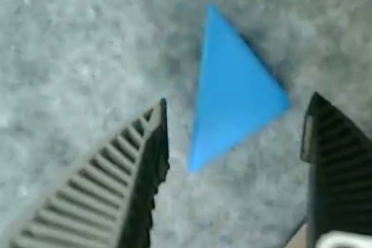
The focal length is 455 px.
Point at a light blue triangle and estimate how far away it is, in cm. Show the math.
Position in the image: (233, 88)
Opposite edges: (197, 87), (287, 98)
Size in the image = √((287 - 197)² + (98 - 87)²) = 91 px
Physical size ≈ 2.5 cm
Distance from the camera = focal length · physical size / size in the image = 455 · 2.5 / 91 = 12.5 cm
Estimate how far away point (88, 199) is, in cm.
8.8
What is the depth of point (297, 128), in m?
0.13
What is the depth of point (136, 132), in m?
0.11
